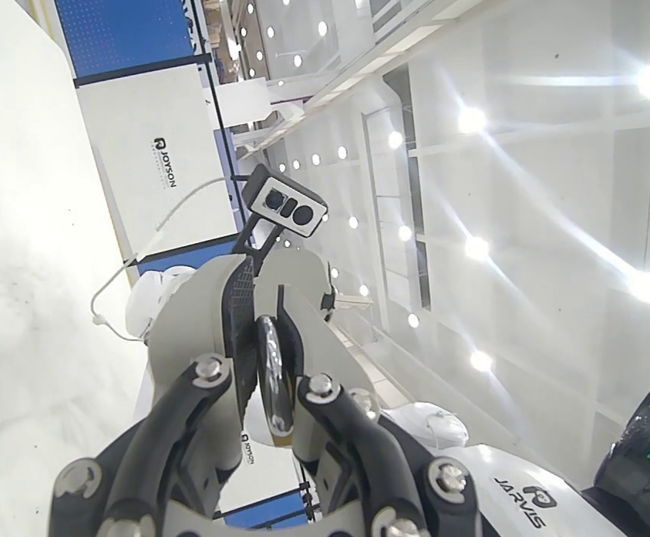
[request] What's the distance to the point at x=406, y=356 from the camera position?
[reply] Somewhere near 6197 millimetres.
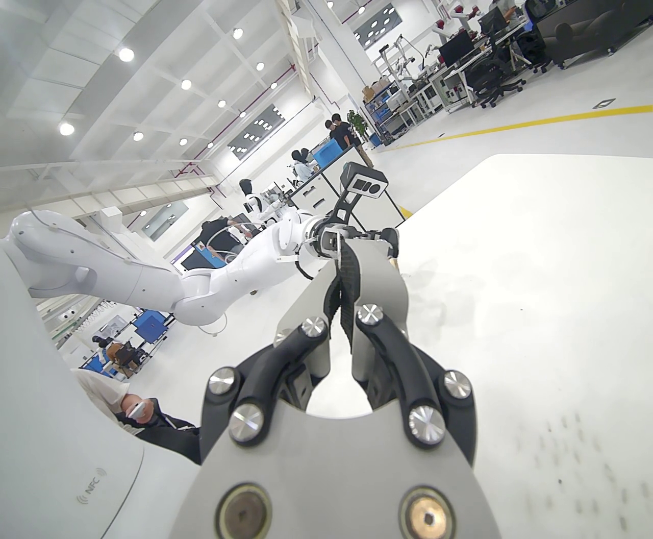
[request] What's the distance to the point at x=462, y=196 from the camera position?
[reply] Somewhere near 544 millimetres.
